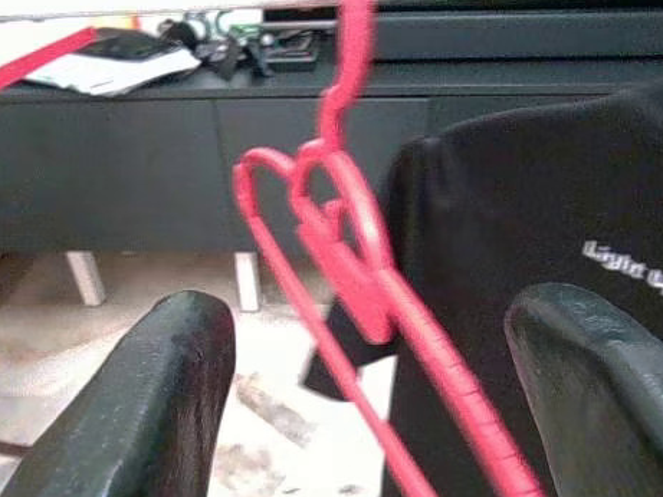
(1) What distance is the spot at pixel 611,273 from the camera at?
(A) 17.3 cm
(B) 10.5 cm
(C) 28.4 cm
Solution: C
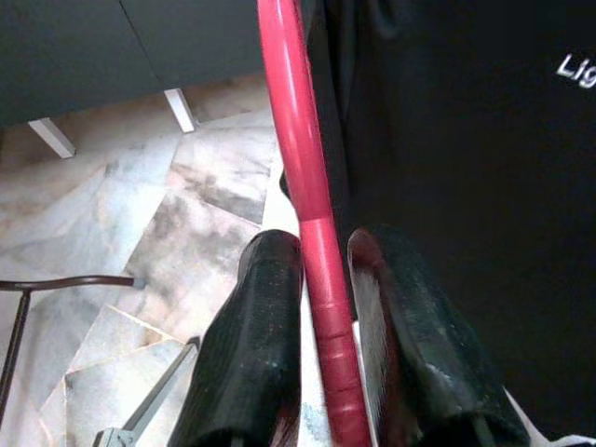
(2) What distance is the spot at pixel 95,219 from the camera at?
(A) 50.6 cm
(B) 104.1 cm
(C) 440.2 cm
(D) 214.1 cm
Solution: B
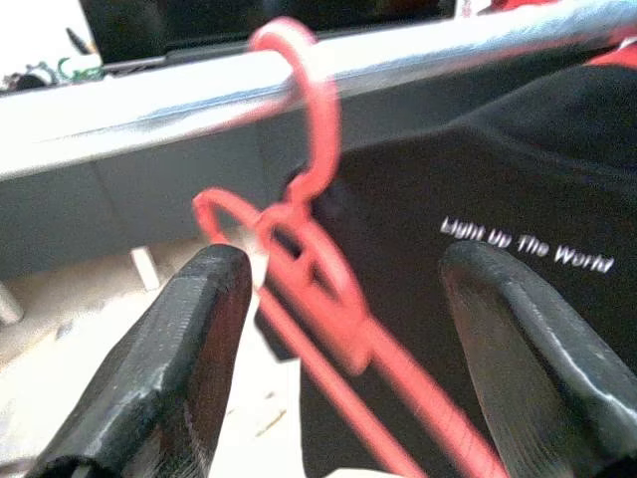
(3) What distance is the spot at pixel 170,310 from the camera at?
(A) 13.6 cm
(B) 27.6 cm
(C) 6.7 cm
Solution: C
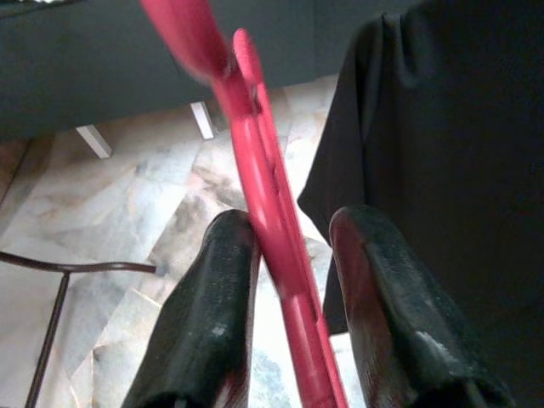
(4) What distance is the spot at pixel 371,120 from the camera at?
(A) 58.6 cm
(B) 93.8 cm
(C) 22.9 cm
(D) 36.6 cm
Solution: C
